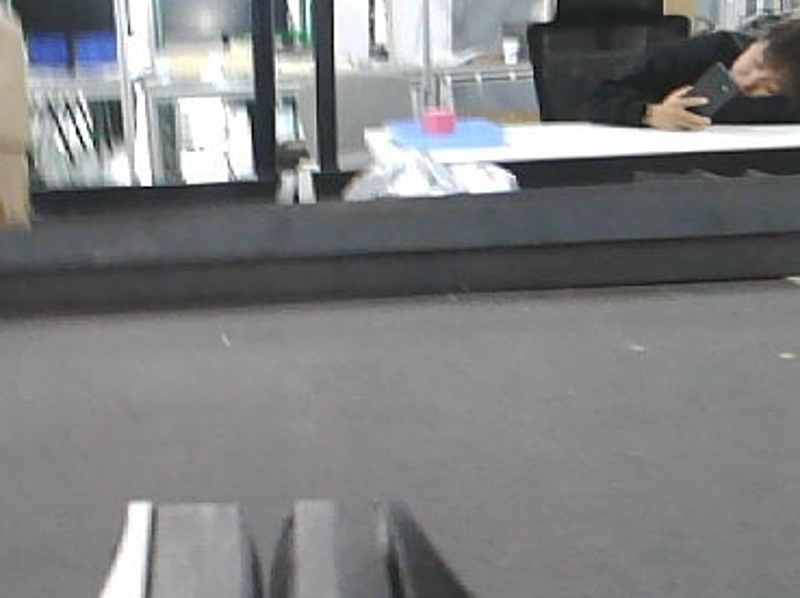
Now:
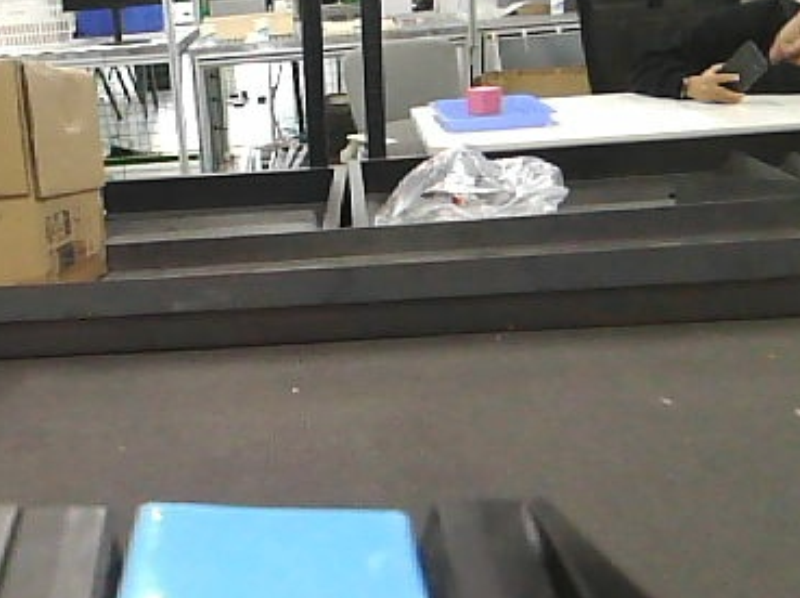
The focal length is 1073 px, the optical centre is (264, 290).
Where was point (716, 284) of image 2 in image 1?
[686, 242]
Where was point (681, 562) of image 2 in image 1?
[663, 486]
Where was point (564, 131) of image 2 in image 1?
[519, 150]
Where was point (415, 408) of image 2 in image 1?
[359, 355]
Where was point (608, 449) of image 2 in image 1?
[574, 388]
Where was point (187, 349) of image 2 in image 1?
[110, 309]
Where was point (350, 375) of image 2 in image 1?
[288, 329]
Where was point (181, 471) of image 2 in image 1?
[88, 411]
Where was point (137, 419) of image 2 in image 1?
[45, 367]
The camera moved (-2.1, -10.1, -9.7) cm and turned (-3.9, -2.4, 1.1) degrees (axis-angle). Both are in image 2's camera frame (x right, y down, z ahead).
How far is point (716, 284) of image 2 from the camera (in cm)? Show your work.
In image 1: (686, 242)
Lens distortion: small
With the camera's turn undone = (686, 242) rotated by (3.9, 2.4, -1.1) degrees = (740, 158)
Shift in y = 158 - 284 = -126 px
Pixels from centre = 158 - 290 = -132 px
Depth = (focal length × move down - pixels from centre × move ahead) / shift = (1073 × (-10.1) - (-132) × (-9.7)) / (-126) = (-10837.3 - 1280.4) / (-126) = -12117.7 / (-126) = 96.2 cm
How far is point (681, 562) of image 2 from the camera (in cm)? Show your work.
In image 1: (663, 486)
Lens distortion: small
With the camera's turn undone = (663, 486) rotated by (3.9, 2.4, -1.1) degrees = (714, 406)
Shift in y = 406 - 562 = -156 px
Pixels from centre = 406 - 290 = 116 px
Depth = (focal length × move down - pixels from centre × move ahead) / shift = (1073 × (-10.1) - 116 × (-9.7)) / (-156) = (-10837.3 - (-1125.2)) / (-156) = -9712.1 / (-156) = 62.3 cm
